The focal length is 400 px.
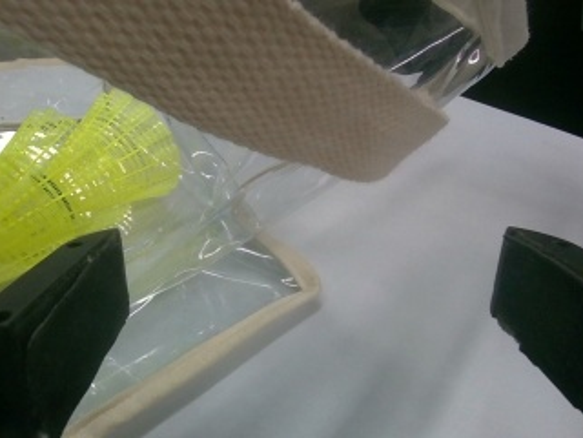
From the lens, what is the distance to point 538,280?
7.8 centimetres

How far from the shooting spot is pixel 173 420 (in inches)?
5.39

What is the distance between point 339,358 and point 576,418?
0.348 ft

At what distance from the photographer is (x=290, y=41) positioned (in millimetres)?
60

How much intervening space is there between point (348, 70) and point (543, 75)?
72.2 centimetres

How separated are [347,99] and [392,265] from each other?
0.18 metres

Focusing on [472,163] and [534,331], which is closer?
[534,331]

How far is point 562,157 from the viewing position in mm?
467

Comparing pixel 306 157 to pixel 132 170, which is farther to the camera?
pixel 132 170

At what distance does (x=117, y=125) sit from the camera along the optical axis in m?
0.20

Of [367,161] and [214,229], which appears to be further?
[214,229]

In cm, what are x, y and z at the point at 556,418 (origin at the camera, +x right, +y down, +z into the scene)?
(11.3, 8.6, 17.6)

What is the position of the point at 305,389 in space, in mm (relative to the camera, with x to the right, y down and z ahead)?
(5, 68, 159)

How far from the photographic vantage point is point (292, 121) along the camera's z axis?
0.07 metres

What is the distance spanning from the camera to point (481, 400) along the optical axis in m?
0.17

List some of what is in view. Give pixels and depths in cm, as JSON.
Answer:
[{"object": "shuttlecocks", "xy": [37, 194], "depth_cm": 16.5}, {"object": "beige strap", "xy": [246, 83], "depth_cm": 6.3}]

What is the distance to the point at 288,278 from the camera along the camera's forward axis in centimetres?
20.8

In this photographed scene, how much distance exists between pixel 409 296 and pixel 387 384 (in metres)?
0.06
